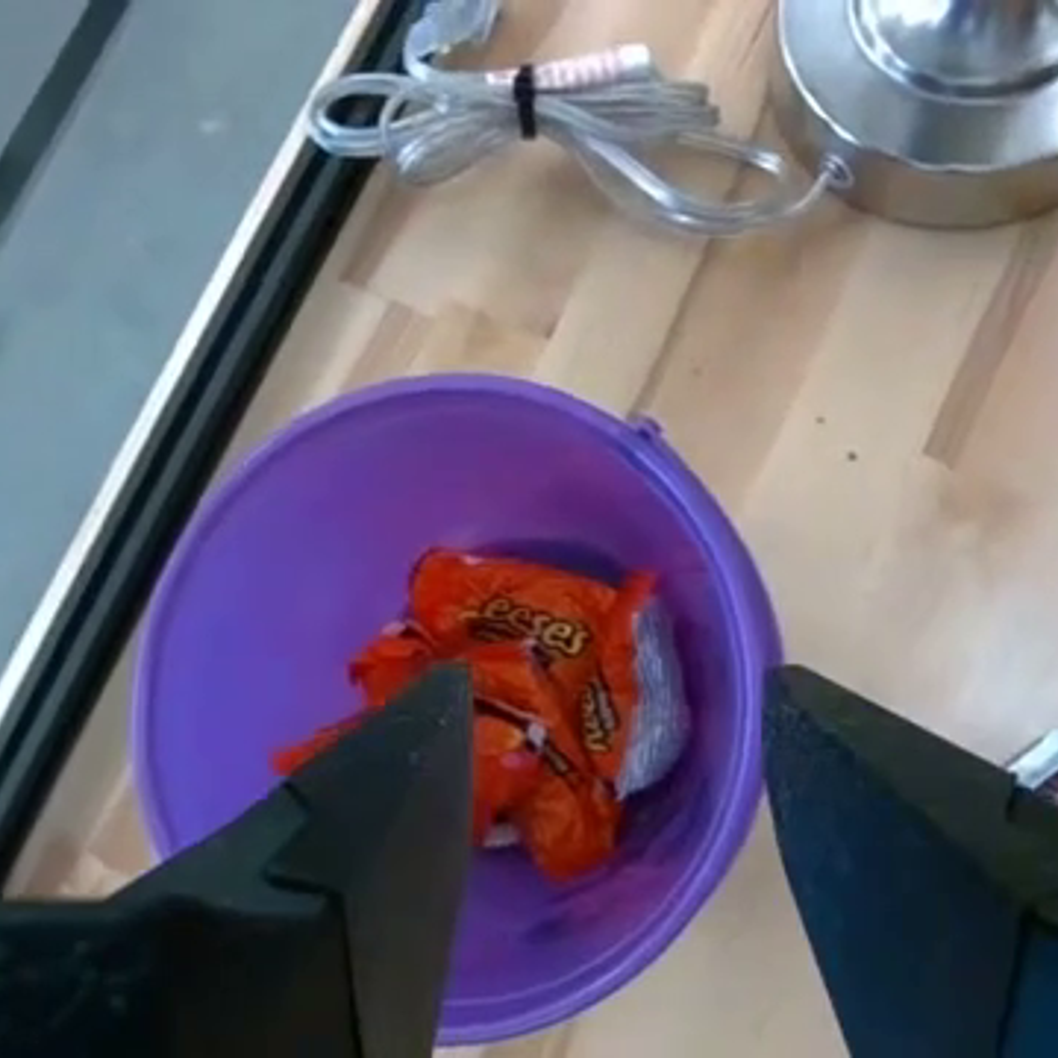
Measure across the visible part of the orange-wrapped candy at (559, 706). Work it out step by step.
Actual size ≈ 9.7 cm
Endpoints: (409, 606), (661, 774)
Size in the image = √((661 - 409)² + (774 - 606)²) = 303 px
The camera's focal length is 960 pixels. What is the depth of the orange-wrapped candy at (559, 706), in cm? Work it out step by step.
Distance = focal length · actual size / size in the image = 960 · 9.7 / 303 = 30.7 cm
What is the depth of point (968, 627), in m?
0.297
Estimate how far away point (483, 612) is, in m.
0.309
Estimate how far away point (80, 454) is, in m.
1.354
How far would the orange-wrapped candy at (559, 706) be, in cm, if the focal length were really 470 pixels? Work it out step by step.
Distance = focal length · actual size / size in the image = 470 · 9.7 / 303 = 15.0 cm
